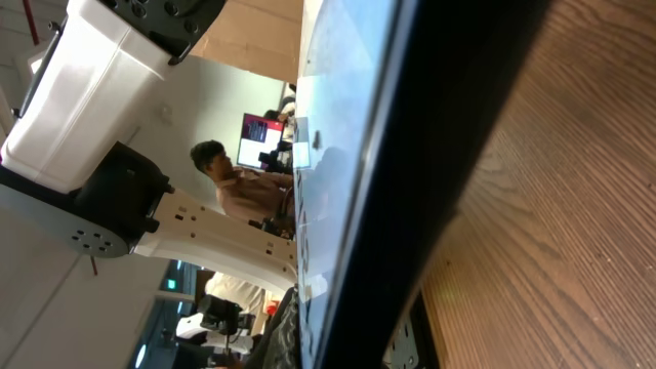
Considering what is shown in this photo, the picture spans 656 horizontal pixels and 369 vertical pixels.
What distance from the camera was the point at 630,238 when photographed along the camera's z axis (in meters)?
0.219

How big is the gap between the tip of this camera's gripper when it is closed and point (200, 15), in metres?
0.145

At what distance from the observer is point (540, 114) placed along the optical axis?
0.319 metres

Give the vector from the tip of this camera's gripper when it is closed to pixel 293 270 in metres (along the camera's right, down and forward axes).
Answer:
(-0.036, 0.066, 0.292)

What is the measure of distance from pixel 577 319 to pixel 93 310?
13.502 ft

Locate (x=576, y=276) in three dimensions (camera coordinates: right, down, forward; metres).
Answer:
(0.190, 0.070, 0.249)

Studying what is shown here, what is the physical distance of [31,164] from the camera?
0.797 feet

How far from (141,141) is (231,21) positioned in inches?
136.64

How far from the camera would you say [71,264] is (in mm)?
3361

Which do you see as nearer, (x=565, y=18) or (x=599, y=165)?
(x=599, y=165)

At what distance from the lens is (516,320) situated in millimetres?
291

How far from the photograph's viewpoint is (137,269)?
3.659m

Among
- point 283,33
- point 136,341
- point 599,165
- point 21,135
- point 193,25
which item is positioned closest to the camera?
point 193,25

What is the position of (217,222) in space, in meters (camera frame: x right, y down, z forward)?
(-0.116, 0.043, 0.360)

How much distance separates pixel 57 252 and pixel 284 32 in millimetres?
3787

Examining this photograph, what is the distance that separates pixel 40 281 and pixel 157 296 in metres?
1.053

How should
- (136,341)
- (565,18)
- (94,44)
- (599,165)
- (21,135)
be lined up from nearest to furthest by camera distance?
(94,44) < (21,135) < (599,165) < (565,18) < (136,341)

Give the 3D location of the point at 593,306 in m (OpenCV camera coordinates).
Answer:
(0.189, 0.087, 0.231)

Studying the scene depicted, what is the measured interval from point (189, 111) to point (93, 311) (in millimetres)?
2261

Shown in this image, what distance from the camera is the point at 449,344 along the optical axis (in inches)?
14.55

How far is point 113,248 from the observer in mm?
300

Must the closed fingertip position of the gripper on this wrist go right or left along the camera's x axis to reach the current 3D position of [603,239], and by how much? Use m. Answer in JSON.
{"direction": "right", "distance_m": 0.199}

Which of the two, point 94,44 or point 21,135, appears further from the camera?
point 21,135

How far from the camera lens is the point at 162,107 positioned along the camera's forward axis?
144.19 inches

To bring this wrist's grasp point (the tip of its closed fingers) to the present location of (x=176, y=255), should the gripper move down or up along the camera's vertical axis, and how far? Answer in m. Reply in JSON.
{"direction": "down", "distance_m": 0.038}

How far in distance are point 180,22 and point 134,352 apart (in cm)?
409.2

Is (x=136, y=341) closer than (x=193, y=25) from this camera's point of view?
No
